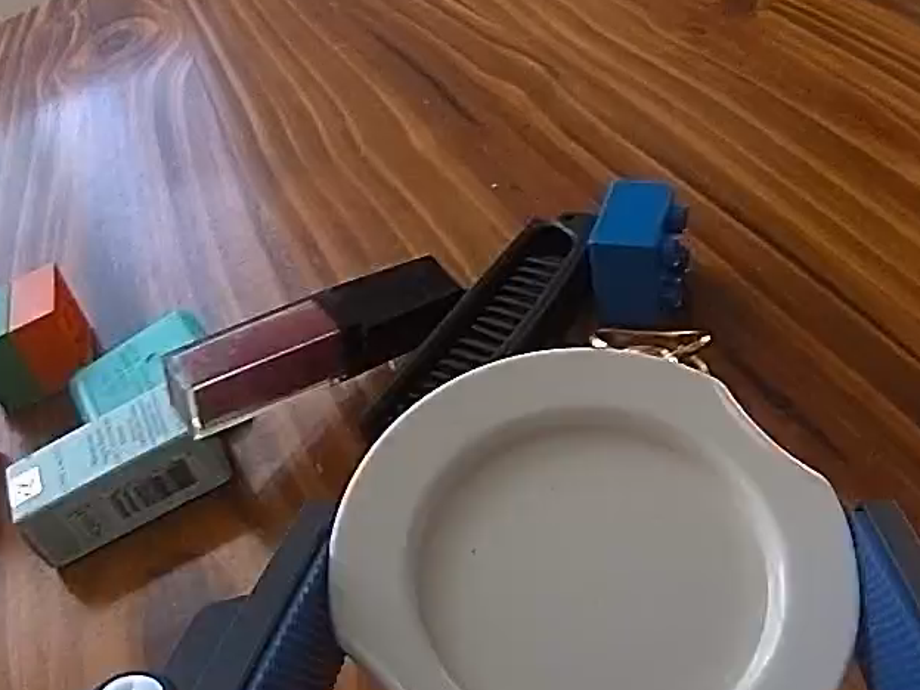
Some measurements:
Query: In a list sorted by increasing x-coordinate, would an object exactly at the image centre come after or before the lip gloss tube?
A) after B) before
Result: A
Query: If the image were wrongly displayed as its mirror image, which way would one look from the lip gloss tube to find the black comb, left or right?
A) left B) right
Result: A
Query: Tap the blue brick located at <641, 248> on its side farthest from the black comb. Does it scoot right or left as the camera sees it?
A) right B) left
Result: B
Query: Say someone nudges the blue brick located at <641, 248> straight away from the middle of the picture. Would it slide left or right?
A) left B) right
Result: B
